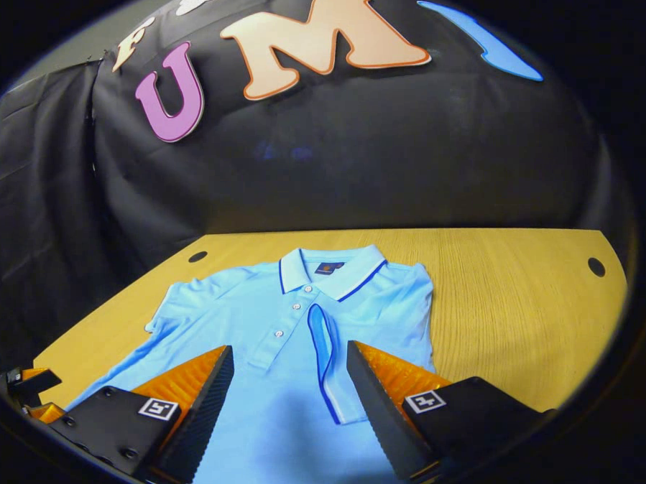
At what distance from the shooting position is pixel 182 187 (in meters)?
0.536

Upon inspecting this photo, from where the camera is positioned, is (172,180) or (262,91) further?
(172,180)

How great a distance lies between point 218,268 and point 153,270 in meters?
0.250

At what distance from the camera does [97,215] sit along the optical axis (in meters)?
0.539

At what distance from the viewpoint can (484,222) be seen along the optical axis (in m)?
0.372

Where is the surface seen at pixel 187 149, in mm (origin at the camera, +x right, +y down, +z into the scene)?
(-329, -273, 460)

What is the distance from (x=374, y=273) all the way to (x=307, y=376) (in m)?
0.199

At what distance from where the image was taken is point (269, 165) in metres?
0.447

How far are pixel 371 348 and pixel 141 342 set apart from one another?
343 millimetres

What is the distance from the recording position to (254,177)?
0.473 m

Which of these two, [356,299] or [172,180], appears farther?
[172,180]

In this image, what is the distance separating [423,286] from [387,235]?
0.210 m

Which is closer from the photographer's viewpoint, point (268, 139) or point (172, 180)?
point (268, 139)

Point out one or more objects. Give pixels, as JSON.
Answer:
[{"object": "wooden table", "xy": [511, 309]}]

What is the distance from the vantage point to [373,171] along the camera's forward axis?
40.0cm

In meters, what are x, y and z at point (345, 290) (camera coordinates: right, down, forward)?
(0.032, 0.074, 0.305)

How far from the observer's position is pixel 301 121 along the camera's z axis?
375 mm

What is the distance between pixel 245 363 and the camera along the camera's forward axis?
0.202 metres
